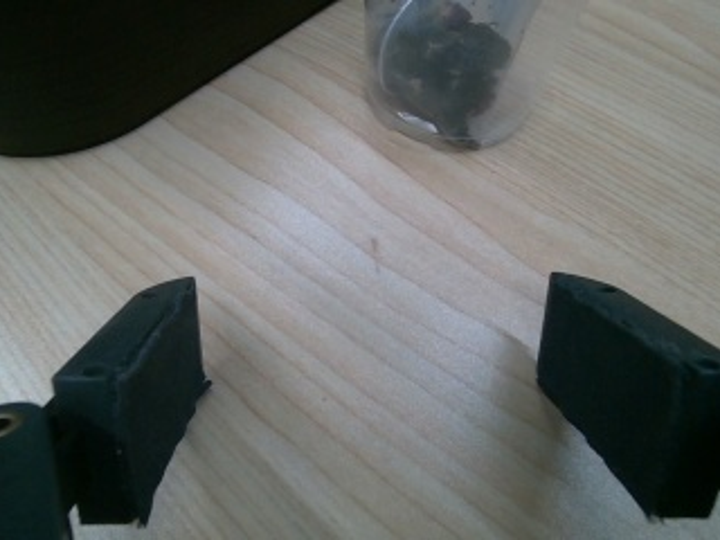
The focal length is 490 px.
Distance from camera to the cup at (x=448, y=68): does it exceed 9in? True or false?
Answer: false
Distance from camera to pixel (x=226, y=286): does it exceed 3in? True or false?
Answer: true
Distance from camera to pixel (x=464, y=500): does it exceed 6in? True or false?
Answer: false
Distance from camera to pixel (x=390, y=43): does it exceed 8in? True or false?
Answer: false
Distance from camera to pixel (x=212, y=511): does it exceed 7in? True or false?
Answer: false
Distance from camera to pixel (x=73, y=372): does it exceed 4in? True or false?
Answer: false
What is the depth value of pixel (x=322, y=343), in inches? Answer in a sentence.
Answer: It's 4.2in away.
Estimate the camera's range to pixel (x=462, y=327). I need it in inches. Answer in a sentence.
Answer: The camera is 4.4in from pixel (x=462, y=327).
